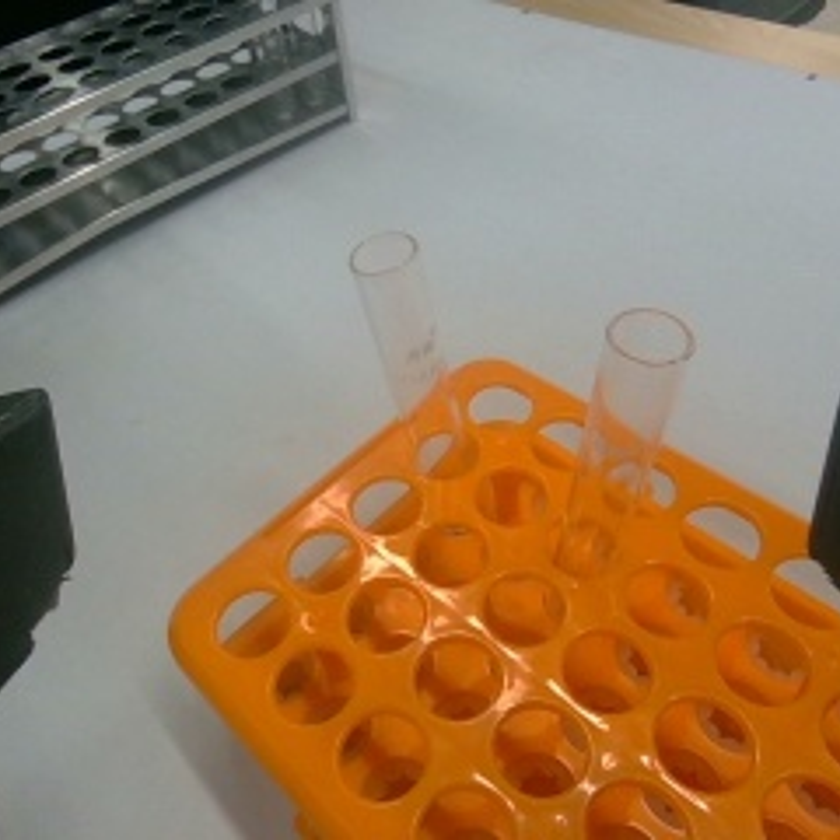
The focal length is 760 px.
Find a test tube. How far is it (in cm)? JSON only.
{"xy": [386, 253], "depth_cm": 15.9}
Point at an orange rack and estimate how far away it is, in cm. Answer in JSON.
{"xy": [463, 691], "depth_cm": 16.6}
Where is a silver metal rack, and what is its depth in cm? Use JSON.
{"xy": [145, 113], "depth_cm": 38.4}
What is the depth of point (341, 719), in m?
0.160
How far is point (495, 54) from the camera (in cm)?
48.1
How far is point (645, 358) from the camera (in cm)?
12.7
